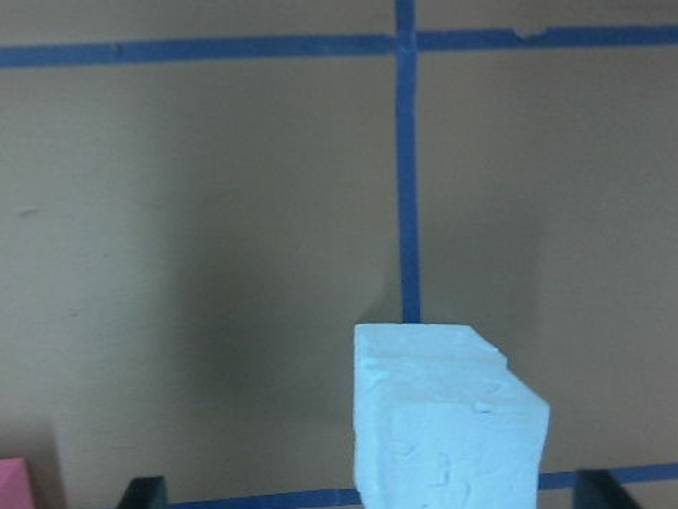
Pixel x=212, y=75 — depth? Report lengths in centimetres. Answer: About 31.9 cm from the camera.
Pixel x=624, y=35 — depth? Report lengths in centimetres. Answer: About 33.8 cm from the camera.
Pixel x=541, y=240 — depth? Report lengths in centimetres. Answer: About 35.3 cm from the camera.
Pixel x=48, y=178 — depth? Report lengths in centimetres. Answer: About 32.0 cm from the camera.
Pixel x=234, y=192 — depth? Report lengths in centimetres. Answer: About 33.1 cm from the camera.
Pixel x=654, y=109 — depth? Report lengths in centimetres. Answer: About 34.6 cm from the camera.
